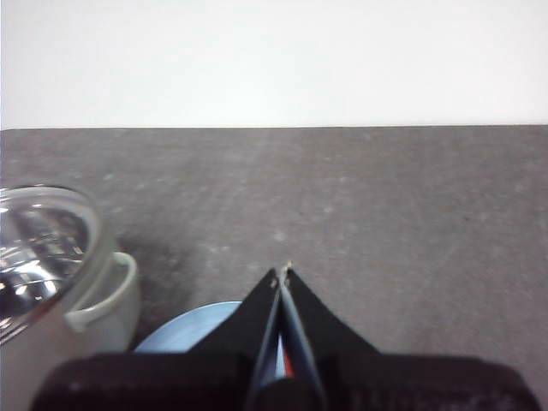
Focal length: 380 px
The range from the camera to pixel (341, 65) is 28.2 in.
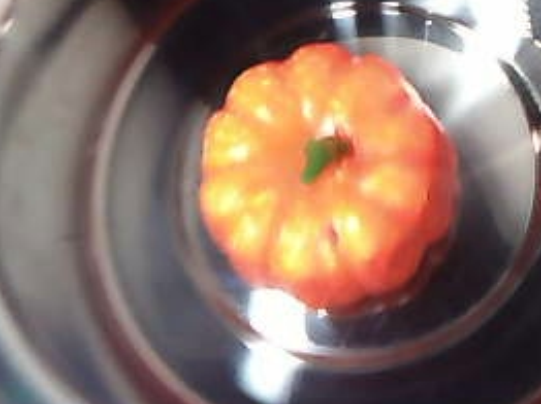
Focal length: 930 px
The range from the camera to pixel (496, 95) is 13.6 in.
